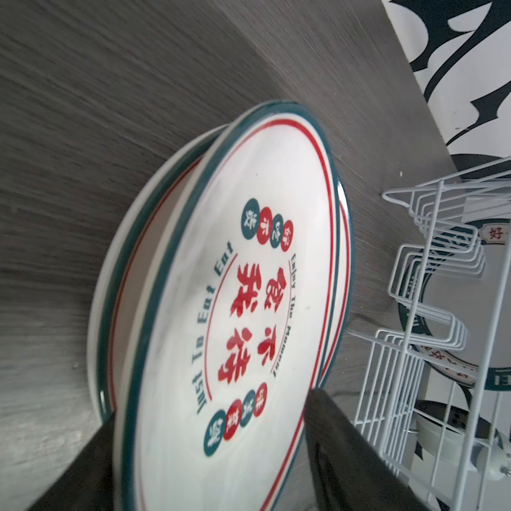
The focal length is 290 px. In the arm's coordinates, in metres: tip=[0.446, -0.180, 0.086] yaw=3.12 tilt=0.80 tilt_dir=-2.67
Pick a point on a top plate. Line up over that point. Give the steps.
Top plate: pixel (237, 309)
Spot straight below the gripper: (172, 370)
Offset right in the image ~ 0.048 m
Offset up in the image ~ 0.011 m
Image right, in the arm's axes = (cos(yaw), sin(yaw)) = (cos(3.12), sin(3.12)) = (-1.000, 0.022)
Image up, in the arm's axes = (-sin(yaw), cos(yaw)) = (-0.022, -1.000)
Move = offset right * image right + offset up * image up = 0.048 * (-1.000, 0.022) + 0.011 * (-0.022, -1.000) = (-0.048, -0.010) m
Target = tip + move = (0.446, -0.180) + (-0.048, -0.010) = (0.398, -0.190) m
Distance to move = sqrt((-0.048)**2 + (-0.010)**2) = 0.049 m
Lined up before the move (within 0.02 m)? 0.049 >= 0.02, so no
